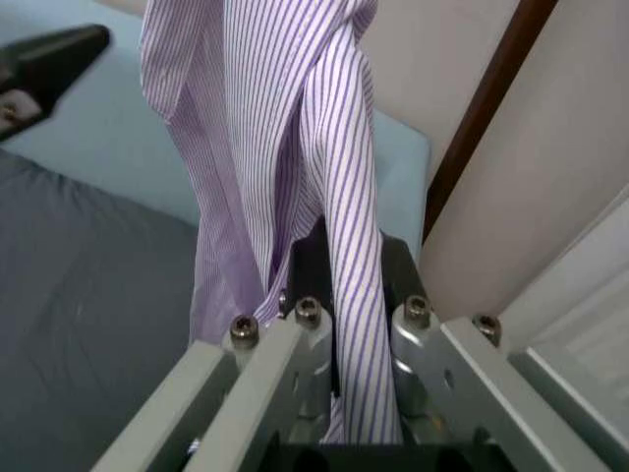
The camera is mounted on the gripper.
> Does the surface at (278, 24) lie farther from the camera than the surface at (88, 85)?
A. No
B. Yes
A
> Find the distance between the surface at (397, 170) and the camera.
A. 70.3 centimeters
B. 133.1 centimeters
A
> How far is the surface at (278, 62) to the surface at (273, 95)? I need it in cm.
1.0 centimeters
> I'd like the distance from the camera to the surface at (239, 58).
A. 28.4 centimeters
B. 57.0 centimeters
C. 14.1 centimeters
C
> What is the true 3D distance from the surface at (88, 85) to the surface at (397, 170)?
A. 320.8 centimeters
B. 73.9 centimeters
C. 154.0 centimeters
D. 668.2 centimeters
B
> I'd like the distance from the camera to the surface at (475, 302).
A. 157.9 centimeters
B. 100.8 centimeters
C. 247.4 centimeters
B
